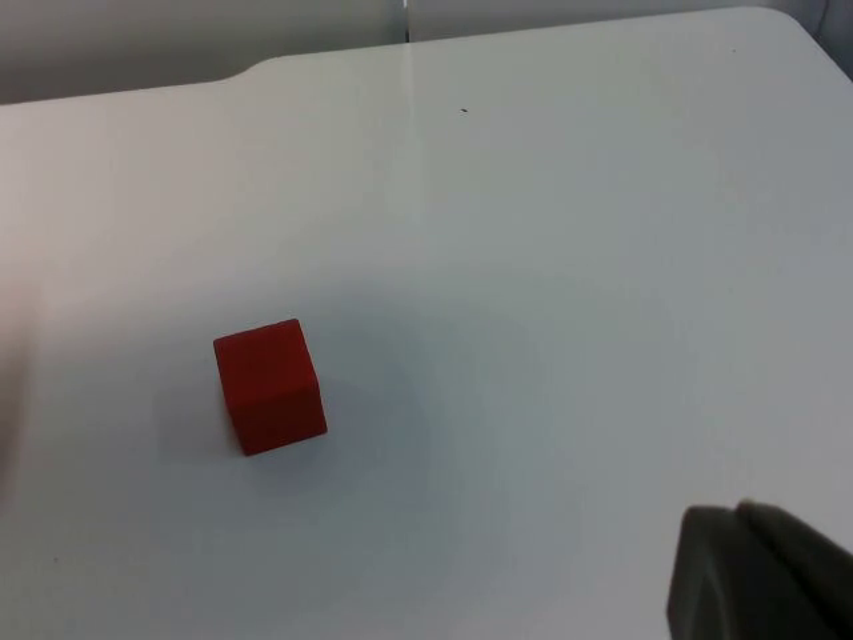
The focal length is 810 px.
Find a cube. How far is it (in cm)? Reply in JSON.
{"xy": [269, 387], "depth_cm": 43.1}
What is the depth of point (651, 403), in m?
0.477
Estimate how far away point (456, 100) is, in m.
0.693
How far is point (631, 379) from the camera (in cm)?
48.9
